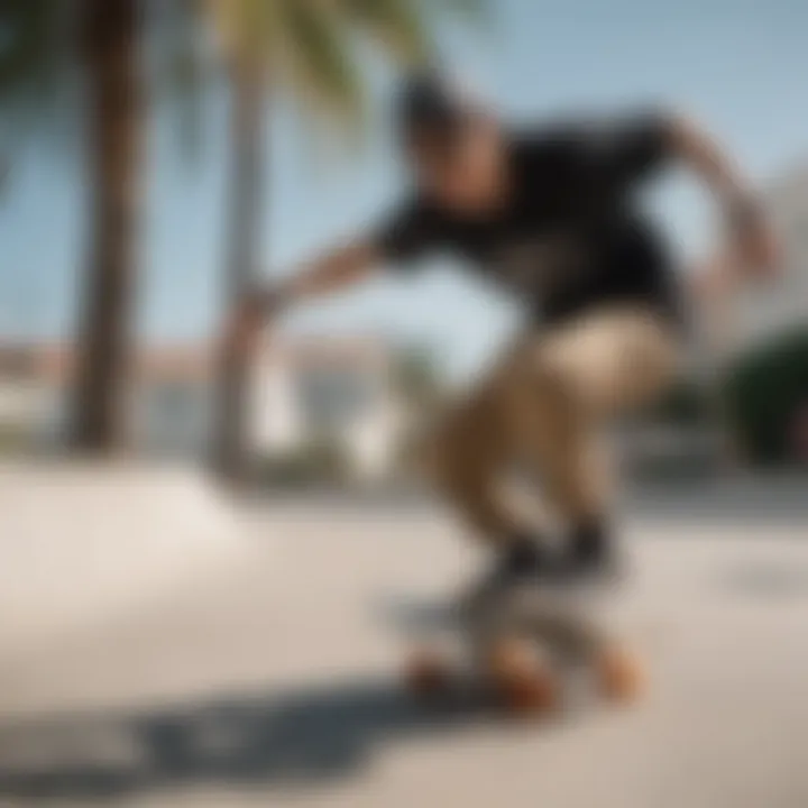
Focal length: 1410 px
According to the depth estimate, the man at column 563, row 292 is 3.68 metres from the camera.
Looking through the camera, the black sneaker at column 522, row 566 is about 3.73 metres away.
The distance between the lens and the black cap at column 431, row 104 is 3.64 metres.
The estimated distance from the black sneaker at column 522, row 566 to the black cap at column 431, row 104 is 1.23 metres.
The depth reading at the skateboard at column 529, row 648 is 3.90 metres.
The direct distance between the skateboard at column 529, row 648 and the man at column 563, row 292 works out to 0.99 metres.
